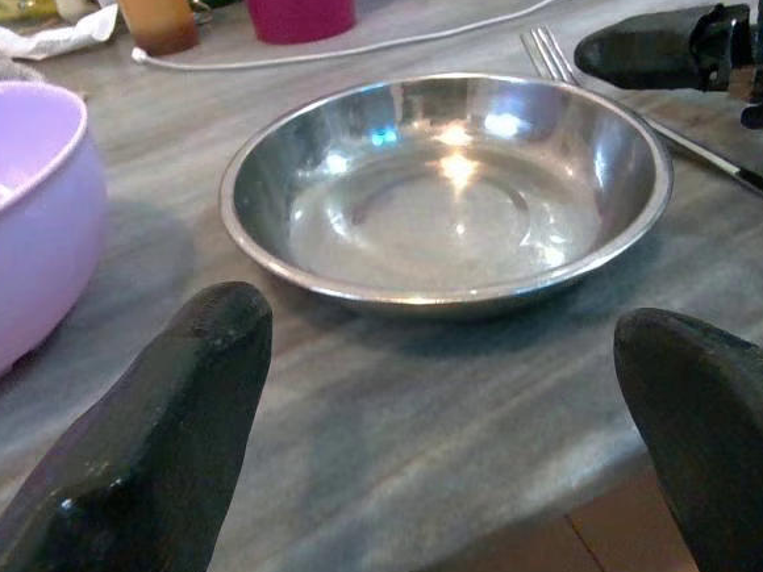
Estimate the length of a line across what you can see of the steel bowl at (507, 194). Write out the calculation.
Real size ≈ 14.6 cm
Edge pixels: (221, 194), (668, 194)
Apparent size = 668 - 221 = 447 px
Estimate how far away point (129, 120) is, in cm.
32.5
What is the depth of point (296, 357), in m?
0.164
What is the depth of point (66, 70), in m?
0.413
